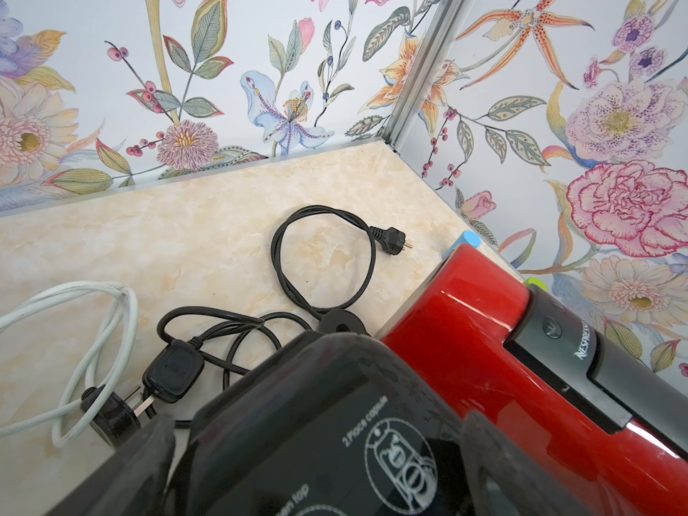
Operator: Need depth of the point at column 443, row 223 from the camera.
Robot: Approx. 585mm.
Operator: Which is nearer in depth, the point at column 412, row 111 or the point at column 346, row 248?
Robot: The point at column 346, row 248.
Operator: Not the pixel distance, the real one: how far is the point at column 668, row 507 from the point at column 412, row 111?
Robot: Approx. 672mm.
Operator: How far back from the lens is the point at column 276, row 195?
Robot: Approx. 485mm.
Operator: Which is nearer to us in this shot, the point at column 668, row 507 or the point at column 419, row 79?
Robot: The point at column 668, row 507.
